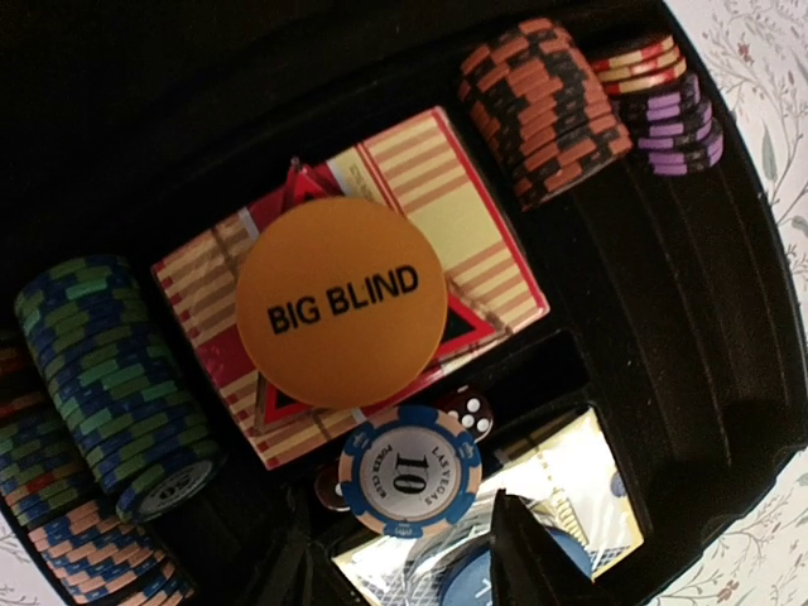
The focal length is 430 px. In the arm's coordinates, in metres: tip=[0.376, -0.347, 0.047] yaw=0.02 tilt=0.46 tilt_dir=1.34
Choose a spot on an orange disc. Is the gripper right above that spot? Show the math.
Orange disc: pixel (341, 291)
Spot straight below the gripper: (394, 486)
Gap right in the image ~ -0.013 m
Gap up in the image ~ 0.053 m
Image right, in the arm's axes = (cos(yaw), sin(yaw)) = (cos(0.02), sin(0.02)) = (1.000, 0.020)
Image up, in the arm's axes = (-sin(yaw), cos(yaw)) = (-0.020, 1.000)
Move = gap right * image right + gap up * image up = -0.013 * (1.000, 0.020) + 0.053 * (-0.020, 1.000) = (-0.014, 0.053) m
Goal = tip + move = (0.376, -0.347) + (-0.014, 0.053) = (0.362, -0.294) m
Length of the move = sqrt((-0.014)**2 + 0.053**2) = 0.055 m
Lined up (within 0.02 m)? 0.055 >= 0.02, so no
